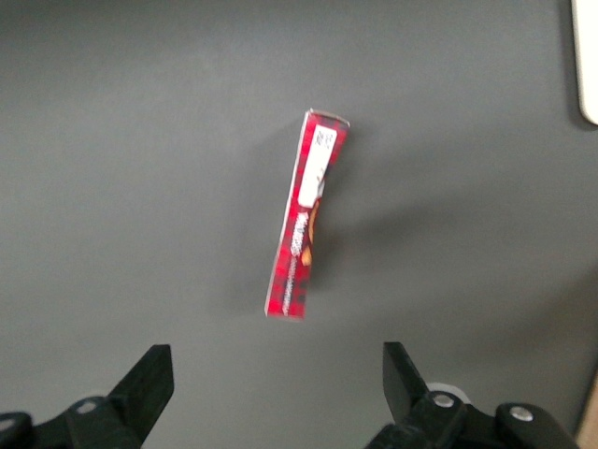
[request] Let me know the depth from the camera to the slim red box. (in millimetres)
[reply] In this image, the depth of the slim red box is roughly 346 millimeters.
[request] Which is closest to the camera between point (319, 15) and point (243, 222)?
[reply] For point (319, 15) versus point (243, 222), closer to the camera is point (319, 15).
